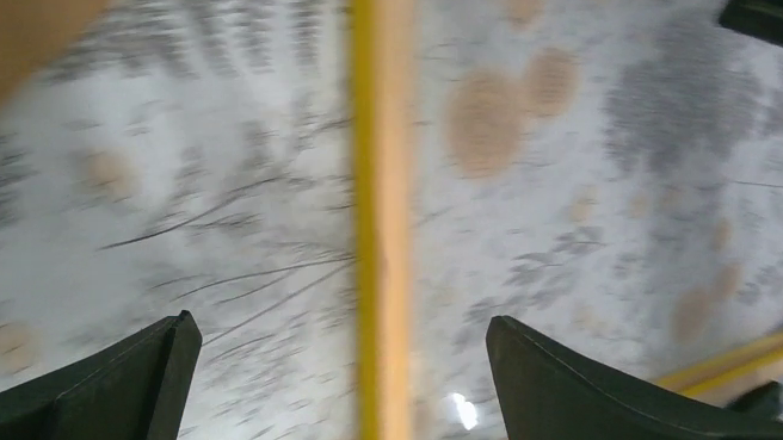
<question>Left or right of the claw is the rail near column 382, row 265?</question>
<answer>Right.</answer>
<question>Estimate how much forward motion is left before the fingertips draw even with the rail near column 382, row 265.</question>
<answer>4.1 cm in the pointing direction.</answer>
